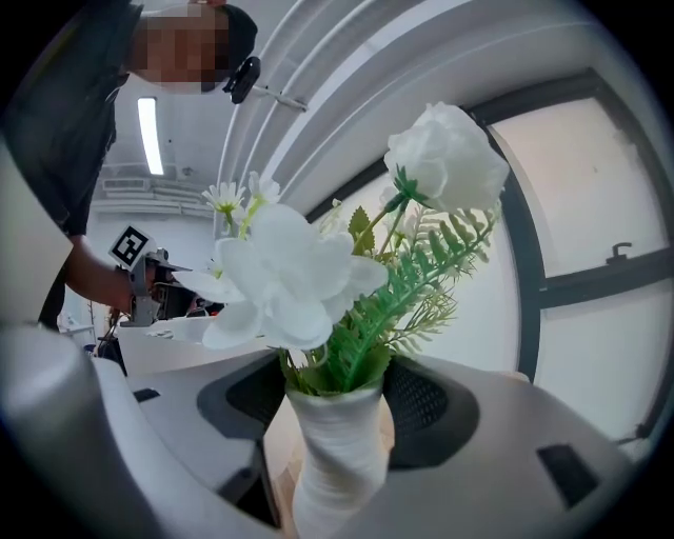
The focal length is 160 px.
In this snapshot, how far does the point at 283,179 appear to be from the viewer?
117.7 cm

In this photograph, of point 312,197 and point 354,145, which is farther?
point 312,197

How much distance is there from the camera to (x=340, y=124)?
708 mm

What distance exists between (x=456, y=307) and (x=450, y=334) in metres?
0.128

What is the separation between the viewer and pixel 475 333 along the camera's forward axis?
53.1cm

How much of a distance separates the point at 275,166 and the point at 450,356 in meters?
1.605

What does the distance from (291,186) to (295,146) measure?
1.009 feet

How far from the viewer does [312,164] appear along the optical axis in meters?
0.881

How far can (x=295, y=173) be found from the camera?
3.579ft

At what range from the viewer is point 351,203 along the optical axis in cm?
109.7

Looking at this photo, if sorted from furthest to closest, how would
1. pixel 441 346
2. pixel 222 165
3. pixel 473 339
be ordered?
pixel 222 165, pixel 441 346, pixel 473 339

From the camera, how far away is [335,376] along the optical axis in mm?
74

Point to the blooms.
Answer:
[305, 263]

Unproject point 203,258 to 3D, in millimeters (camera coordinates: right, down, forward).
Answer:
(-2343, -253, 2329)

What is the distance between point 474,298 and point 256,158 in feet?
4.851

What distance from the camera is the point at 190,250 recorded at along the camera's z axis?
2.188 metres

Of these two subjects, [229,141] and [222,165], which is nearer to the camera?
[229,141]

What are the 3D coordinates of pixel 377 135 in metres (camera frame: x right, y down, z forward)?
(0.207, -0.701, 0.652)
